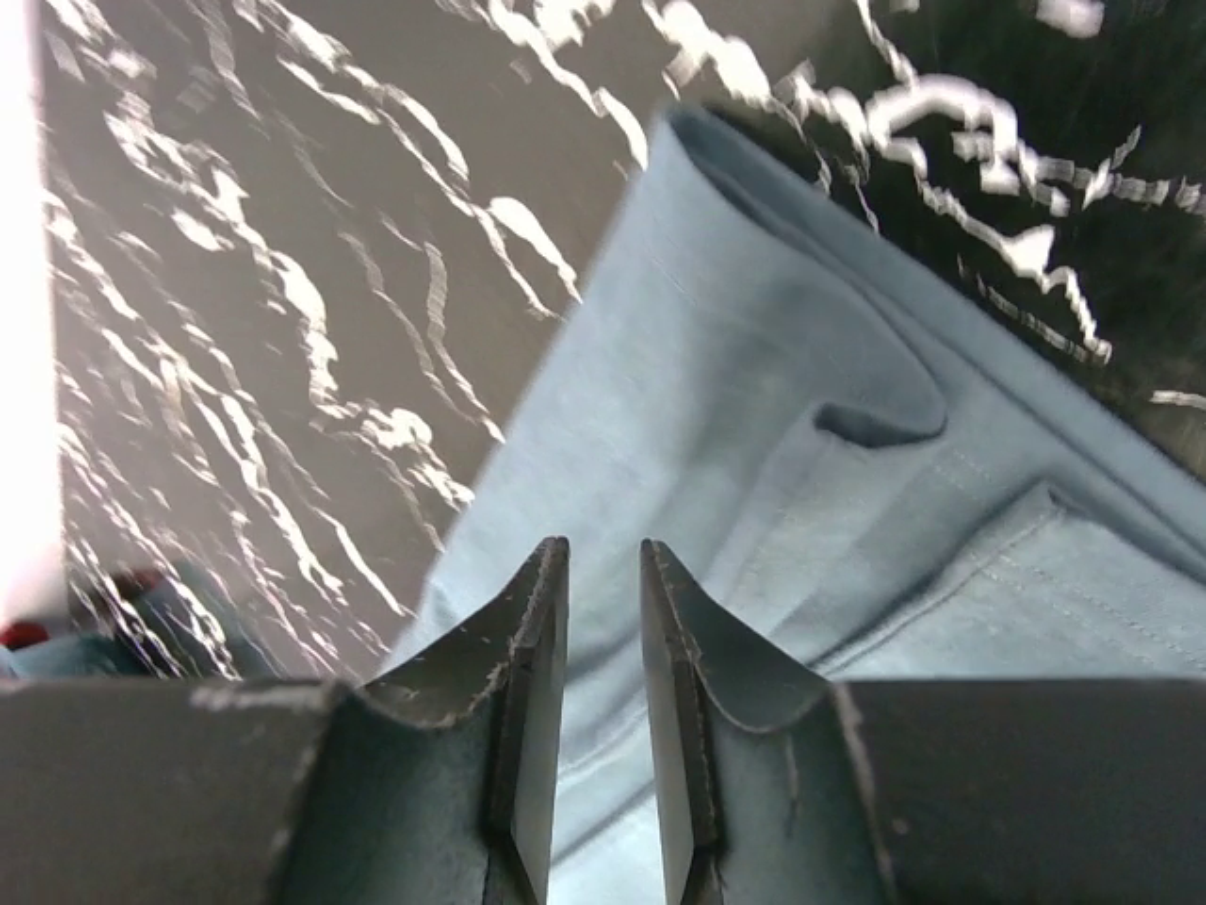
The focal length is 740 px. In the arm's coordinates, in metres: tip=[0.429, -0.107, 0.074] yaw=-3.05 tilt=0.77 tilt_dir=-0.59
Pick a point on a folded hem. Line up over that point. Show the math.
Folded hem: pixel (754, 415)
Spot straight below the gripper: (743, 458)
Error right in the image ≈ 0.002 m
Error up in the image ≈ 0.013 m
Image right, in the arm's axes = (cos(yaw), sin(yaw)) = (cos(-3.05), sin(-3.05)) = (-0.996, -0.091)
Image up, in the arm's axes = (-sin(yaw), cos(yaw)) = (0.091, -0.996)
Move = error right × image right + error up × image up = 0.002 × (-0.996, -0.091) + 0.013 × (0.091, -0.996) = (-0.001, -0.013) m
New position = tip + move = (0.429, -0.107) + (-0.001, -0.013) = (0.428, -0.120) m
Length of the move = √((-0.001)² + (-0.013)²) = 0.013 m
Already lined up (within 0.02 m)? 0.013 < 0.02, so yes
